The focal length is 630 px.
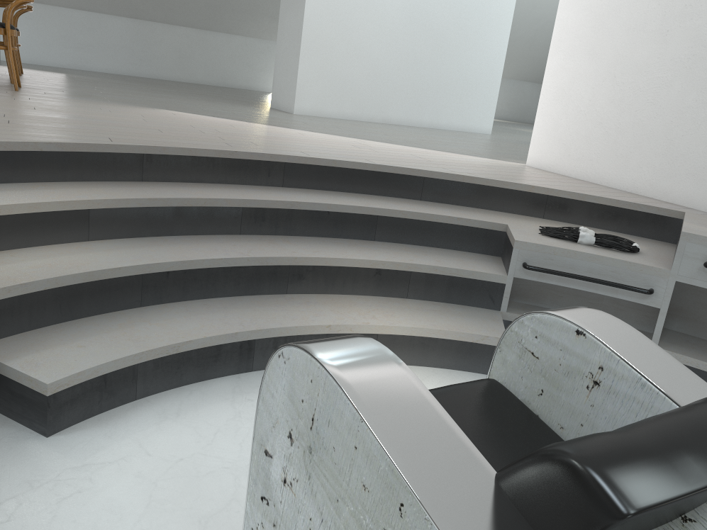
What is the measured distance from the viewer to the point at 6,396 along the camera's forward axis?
190cm

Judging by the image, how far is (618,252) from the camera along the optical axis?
2878 mm

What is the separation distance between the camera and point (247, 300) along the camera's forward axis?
2.64 metres

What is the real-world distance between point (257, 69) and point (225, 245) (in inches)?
366

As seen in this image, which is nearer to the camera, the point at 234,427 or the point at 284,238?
the point at 234,427

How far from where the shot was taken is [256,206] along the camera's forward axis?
9.69ft

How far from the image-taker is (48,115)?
11.6 feet

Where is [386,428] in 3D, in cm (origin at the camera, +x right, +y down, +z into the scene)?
(5, 24, 95)

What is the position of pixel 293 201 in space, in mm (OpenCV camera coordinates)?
(-290, -306, 3018)

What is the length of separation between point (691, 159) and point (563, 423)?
2.53 m

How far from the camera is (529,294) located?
10.1 ft

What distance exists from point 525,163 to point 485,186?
1331 mm

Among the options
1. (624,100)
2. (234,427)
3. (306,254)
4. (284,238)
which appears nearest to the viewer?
(234,427)

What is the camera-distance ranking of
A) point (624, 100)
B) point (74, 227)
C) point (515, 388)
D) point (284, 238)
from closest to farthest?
point (515, 388), point (74, 227), point (284, 238), point (624, 100)

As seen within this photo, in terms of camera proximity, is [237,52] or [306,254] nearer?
[306,254]

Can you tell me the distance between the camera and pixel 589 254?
2.79 metres

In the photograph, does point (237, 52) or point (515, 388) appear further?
point (237, 52)

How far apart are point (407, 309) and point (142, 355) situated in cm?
118

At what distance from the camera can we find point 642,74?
11.9ft

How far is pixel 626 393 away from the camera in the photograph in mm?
1327

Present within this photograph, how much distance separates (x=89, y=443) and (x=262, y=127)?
10.2 ft

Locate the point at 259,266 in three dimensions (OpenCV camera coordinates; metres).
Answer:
(-0.40, 0.01, 2.68)

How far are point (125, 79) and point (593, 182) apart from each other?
7121mm
